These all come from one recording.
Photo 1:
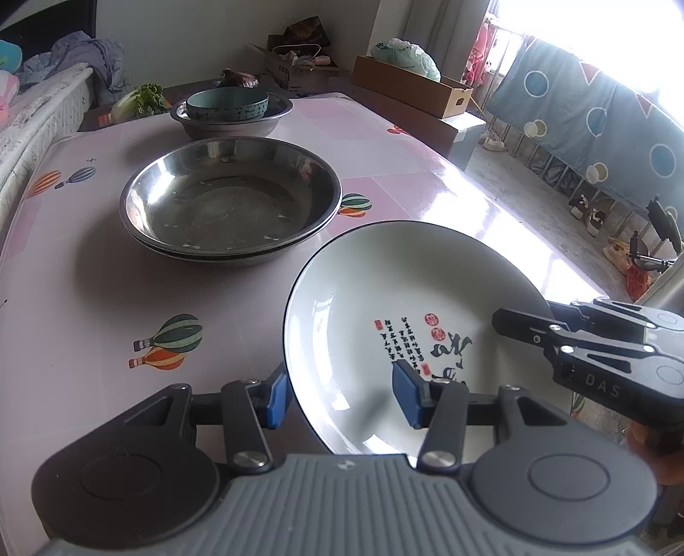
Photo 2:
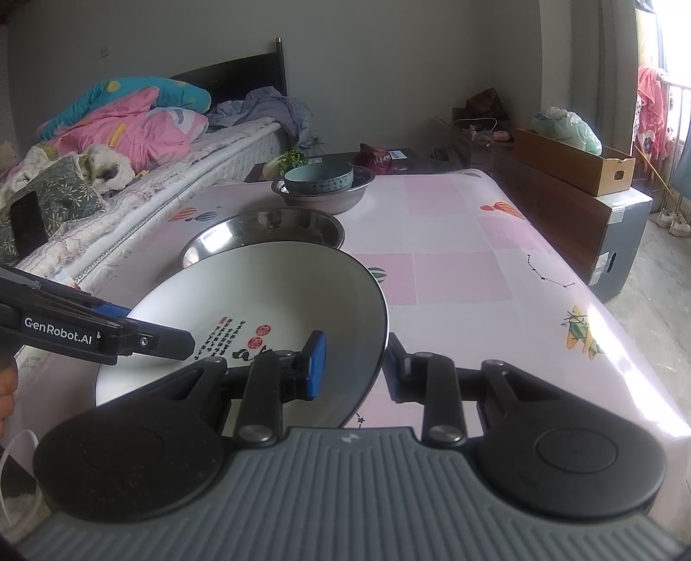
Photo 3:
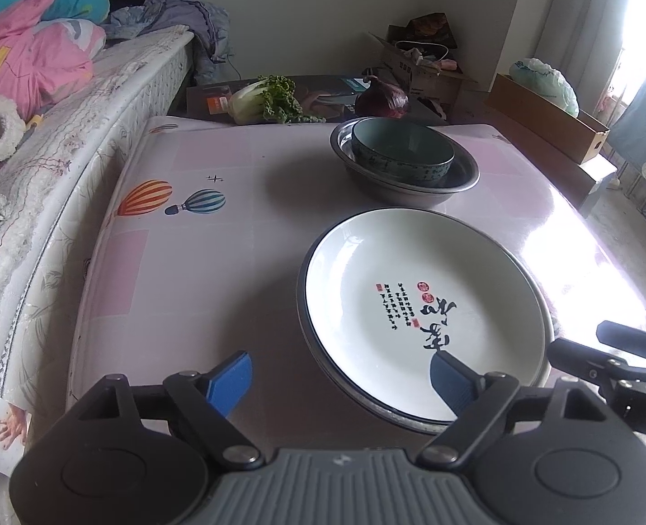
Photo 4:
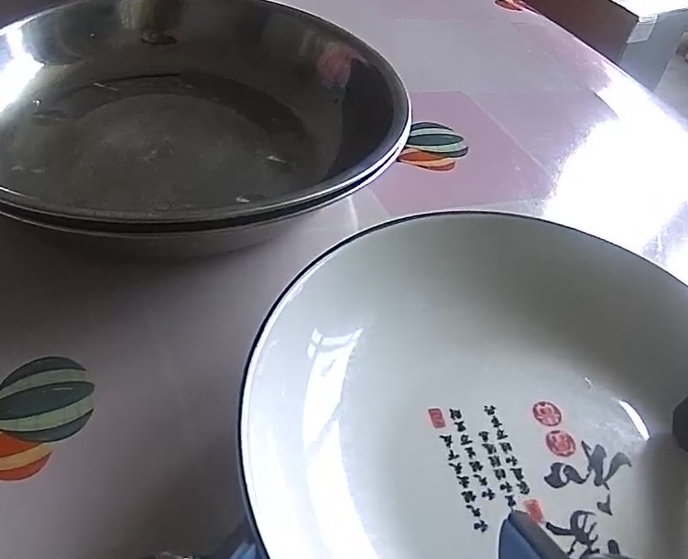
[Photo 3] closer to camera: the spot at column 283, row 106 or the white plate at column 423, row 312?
white plate at column 423, row 312

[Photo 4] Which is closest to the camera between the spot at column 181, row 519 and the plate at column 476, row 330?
spot at column 181, row 519

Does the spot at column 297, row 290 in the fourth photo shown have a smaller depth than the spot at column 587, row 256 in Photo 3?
Yes.

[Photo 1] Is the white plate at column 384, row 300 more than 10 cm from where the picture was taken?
Yes.

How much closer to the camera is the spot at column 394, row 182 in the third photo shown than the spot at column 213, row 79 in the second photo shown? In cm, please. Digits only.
143.6

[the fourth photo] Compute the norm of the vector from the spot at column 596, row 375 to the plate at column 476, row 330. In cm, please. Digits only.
4.4

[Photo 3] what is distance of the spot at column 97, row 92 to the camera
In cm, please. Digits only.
45.1

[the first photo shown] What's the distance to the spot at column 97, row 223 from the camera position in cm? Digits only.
24.3

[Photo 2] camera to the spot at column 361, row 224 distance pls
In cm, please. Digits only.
47.2

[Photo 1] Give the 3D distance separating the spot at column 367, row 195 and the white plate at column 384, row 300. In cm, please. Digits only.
18.6

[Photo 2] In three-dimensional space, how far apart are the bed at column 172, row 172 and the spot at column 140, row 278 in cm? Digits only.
47.8

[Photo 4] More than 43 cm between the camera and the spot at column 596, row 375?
No.

